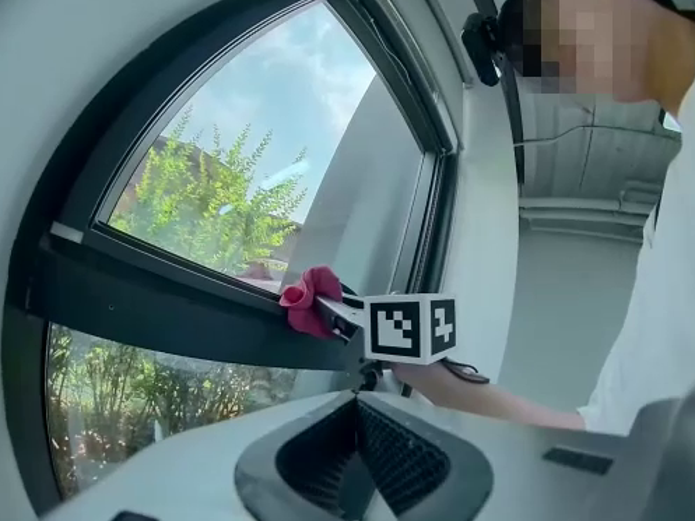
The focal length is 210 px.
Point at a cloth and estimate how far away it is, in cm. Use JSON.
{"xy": [309, 302], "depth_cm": 28.5}
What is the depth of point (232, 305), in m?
0.227
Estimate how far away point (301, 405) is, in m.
0.092
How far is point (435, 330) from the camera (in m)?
0.185
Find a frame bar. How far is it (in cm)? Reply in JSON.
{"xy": [158, 305], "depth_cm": 16.5}
